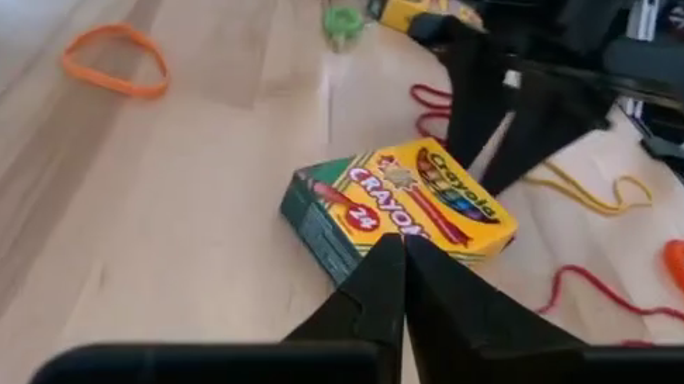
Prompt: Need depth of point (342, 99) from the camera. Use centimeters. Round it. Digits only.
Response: 31

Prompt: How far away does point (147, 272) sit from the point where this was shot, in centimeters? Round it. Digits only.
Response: 18

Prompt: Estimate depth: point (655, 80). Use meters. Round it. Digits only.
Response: 0.17

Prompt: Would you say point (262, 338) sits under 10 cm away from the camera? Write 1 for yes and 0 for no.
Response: 0

